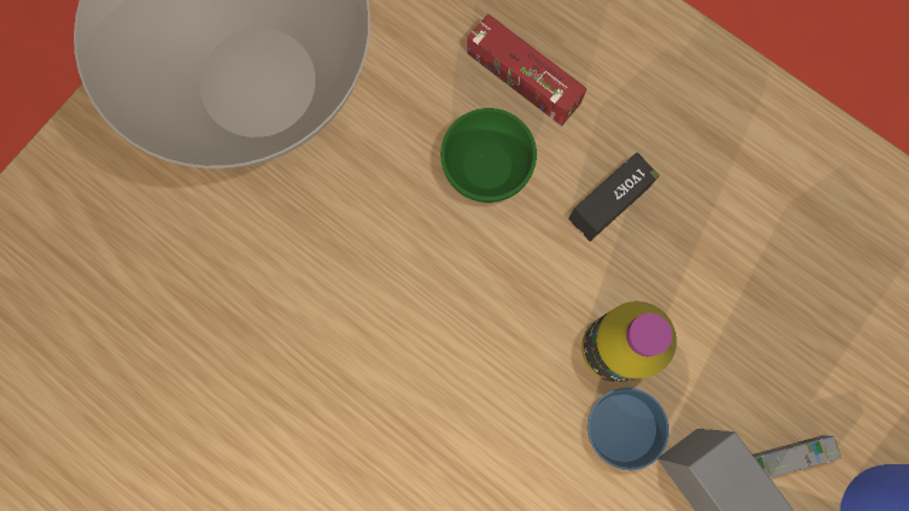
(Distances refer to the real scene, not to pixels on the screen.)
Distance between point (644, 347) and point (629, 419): 0.147 m
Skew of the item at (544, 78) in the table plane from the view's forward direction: 48 deg
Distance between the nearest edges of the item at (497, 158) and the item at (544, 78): 0.031 m
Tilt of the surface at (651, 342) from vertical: 90 deg
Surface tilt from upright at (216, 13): 35 deg
